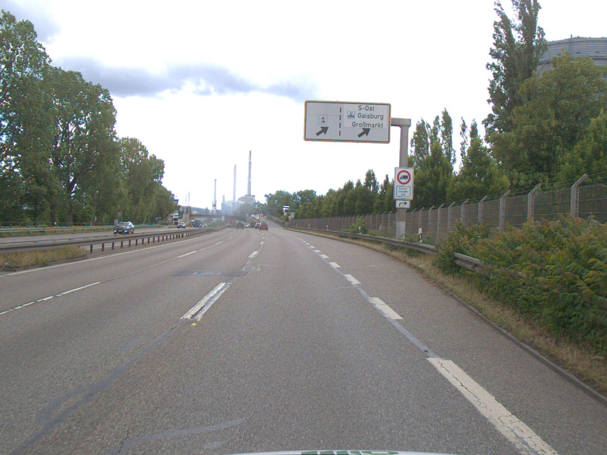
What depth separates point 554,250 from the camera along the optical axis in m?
7.88

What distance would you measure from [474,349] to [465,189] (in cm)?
2669

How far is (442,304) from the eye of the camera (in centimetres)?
1169

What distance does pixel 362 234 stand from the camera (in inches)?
1912

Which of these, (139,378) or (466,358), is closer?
(139,378)

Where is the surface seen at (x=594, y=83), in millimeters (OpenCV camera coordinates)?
(22037, -10369, 45861)

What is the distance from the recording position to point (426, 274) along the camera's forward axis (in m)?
18.2

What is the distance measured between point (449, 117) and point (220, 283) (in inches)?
2422

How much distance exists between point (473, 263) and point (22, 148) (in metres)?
69.2

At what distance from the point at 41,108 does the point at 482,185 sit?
5475 cm

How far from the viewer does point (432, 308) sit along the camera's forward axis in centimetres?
1115

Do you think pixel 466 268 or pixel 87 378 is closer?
pixel 87 378

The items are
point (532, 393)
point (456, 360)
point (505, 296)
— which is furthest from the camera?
point (505, 296)

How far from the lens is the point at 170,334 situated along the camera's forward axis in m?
8.40

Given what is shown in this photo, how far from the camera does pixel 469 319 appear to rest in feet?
32.2

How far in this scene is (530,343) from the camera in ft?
24.6

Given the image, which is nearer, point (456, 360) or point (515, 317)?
point (456, 360)

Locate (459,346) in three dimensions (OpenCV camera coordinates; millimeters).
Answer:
(1955, 1421, 7617)

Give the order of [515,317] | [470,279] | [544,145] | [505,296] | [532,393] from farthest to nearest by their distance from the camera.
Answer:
[544,145]
[470,279]
[505,296]
[515,317]
[532,393]

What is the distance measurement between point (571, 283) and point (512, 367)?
1.51 m

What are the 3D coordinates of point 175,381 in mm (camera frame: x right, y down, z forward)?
(-1242, 1426, 6002)

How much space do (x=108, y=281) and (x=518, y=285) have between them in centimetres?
1072

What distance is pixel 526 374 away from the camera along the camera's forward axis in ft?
20.5
